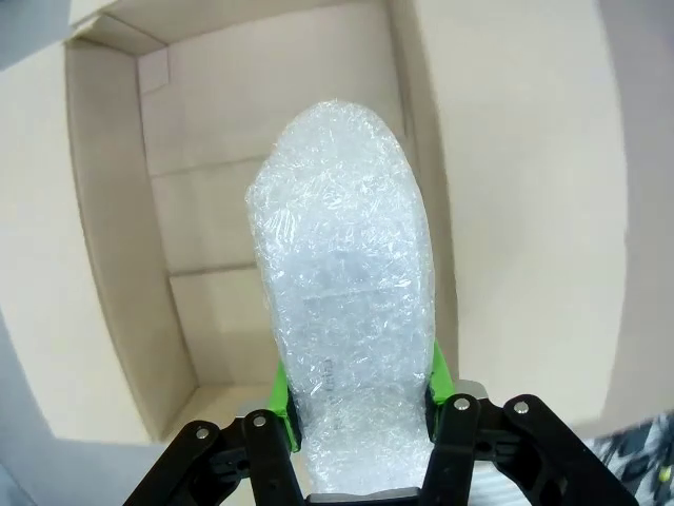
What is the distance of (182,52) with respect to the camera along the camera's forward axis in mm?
298

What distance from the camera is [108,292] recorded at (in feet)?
0.864

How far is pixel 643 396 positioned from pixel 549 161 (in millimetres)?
381

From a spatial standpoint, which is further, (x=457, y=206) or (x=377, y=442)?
(x=457, y=206)

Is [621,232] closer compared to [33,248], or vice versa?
[621,232]

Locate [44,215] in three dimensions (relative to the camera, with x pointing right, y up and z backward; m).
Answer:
(-0.226, 0.032, -0.235)

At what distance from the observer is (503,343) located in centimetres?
22.5

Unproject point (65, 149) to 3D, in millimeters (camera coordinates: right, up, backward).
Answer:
(-199, 80, -224)

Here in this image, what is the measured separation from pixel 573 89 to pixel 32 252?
403 mm

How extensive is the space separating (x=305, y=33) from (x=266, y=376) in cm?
32.5

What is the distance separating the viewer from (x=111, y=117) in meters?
0.272

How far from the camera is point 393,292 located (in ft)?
0.377

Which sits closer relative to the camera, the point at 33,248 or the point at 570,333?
the point at 570,333

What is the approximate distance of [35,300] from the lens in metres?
0.249

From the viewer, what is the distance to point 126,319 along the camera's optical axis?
0.281 meters

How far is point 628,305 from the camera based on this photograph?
1.041ft

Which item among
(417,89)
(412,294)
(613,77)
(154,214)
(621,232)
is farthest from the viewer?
(154,214)

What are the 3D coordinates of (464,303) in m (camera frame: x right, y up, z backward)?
(0.079, -0.028, -0.223)

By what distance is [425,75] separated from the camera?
0.668 feet

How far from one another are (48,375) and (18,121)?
0.728 ft

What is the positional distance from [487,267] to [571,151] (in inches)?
3.45

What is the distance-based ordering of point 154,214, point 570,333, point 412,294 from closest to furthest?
point 412,294 < point 570,333 < point 154,214

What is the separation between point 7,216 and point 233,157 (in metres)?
0.211
